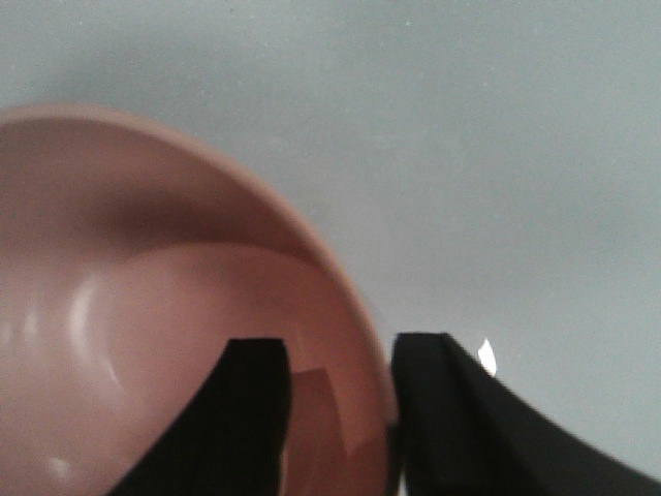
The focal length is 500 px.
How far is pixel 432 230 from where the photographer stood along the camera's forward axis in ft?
0.490

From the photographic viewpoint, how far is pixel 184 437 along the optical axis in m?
0.078

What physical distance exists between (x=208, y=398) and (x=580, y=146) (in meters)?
0.114

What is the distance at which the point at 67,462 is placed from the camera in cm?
14.1

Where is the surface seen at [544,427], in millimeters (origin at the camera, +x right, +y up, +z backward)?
(32, -29, -78)

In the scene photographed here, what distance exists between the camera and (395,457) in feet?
0.318

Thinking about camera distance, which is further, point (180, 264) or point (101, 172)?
point (180, 264)

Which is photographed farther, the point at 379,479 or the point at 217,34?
the point at 217,34

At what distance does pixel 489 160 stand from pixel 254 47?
0.074m

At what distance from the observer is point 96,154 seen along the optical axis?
0.120 meters

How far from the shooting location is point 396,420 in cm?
9.9

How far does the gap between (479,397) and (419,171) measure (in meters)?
0.078

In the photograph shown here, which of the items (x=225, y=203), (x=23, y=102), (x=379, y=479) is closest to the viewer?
(x=379, y=479)

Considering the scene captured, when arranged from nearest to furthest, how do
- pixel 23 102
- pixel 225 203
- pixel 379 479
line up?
1. pixel 379 479
2. pixel 225 203
3. pixel 23 102

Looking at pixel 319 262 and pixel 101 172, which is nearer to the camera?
pixel 101 172

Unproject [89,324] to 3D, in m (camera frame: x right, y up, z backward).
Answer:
(-0.072, -0.026, -0.151)

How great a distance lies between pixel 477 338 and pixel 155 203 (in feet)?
0.327

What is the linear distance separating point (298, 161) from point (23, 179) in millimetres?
70

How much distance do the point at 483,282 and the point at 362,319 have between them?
0.037m

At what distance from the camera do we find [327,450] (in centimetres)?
13.0

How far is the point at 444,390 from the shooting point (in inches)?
3.54

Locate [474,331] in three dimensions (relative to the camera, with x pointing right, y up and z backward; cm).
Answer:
(4.2, -2.8, -15.1)

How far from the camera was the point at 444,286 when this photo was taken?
0.495ft
